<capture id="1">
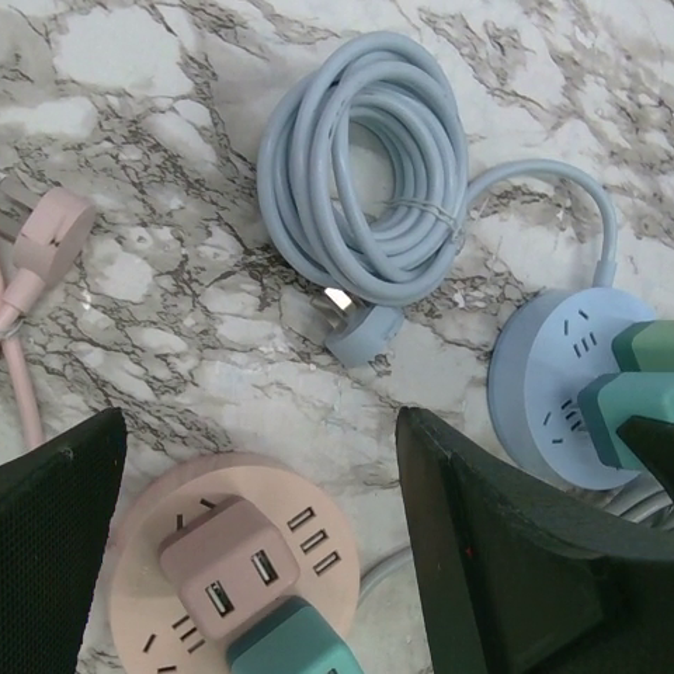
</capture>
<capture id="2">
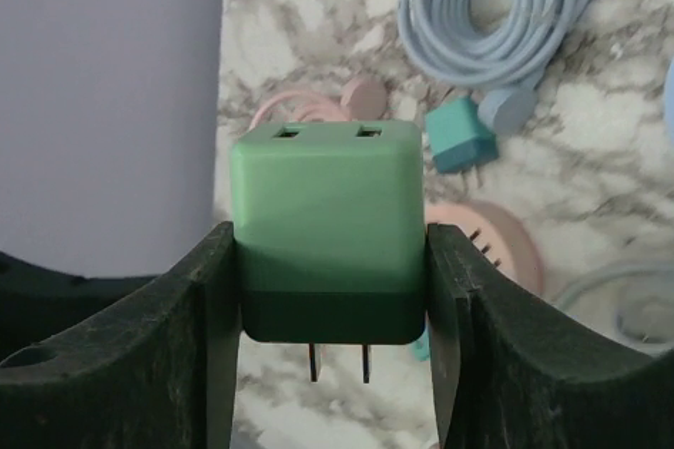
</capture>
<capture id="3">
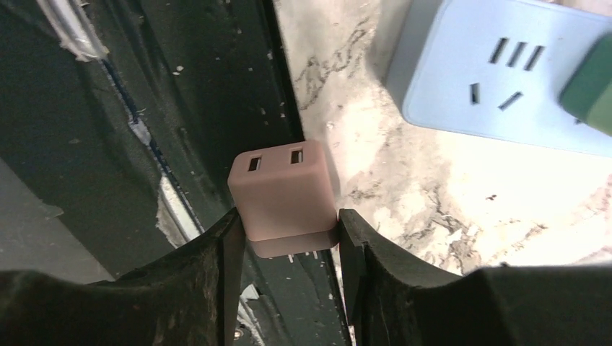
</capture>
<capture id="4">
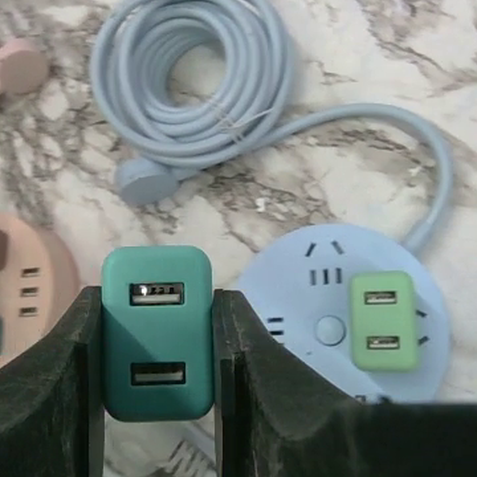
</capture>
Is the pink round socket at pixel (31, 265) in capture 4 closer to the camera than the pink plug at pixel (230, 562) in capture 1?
Nope.
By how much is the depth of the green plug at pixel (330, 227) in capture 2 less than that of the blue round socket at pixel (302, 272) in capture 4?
0.166 m.
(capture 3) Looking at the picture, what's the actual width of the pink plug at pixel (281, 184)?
Roughly 0.039 m.
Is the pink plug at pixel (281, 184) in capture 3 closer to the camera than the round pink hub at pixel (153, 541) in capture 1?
Yep.
